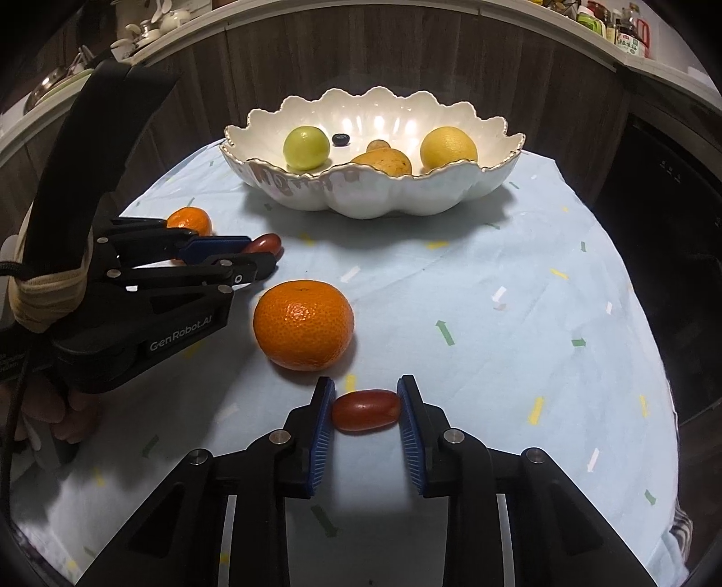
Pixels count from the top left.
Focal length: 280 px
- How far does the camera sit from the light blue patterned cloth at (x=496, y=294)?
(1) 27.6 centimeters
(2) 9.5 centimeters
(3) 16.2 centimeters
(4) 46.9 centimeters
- (3) 16.2 centimeters
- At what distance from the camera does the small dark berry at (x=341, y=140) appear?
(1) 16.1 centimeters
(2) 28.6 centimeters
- (2) 28.6 centimeters
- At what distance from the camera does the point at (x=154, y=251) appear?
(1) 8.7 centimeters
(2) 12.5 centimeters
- (2) 12.5 centimeters
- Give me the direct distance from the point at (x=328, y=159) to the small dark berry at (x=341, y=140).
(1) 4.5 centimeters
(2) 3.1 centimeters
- (1) 4.5 centimeters
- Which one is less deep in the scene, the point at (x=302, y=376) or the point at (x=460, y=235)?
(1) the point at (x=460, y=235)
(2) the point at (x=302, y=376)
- (2) the point at (x=302, y=376)
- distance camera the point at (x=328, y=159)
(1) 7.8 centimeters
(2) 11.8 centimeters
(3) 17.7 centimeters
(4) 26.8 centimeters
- (4) 26.8 centimeters
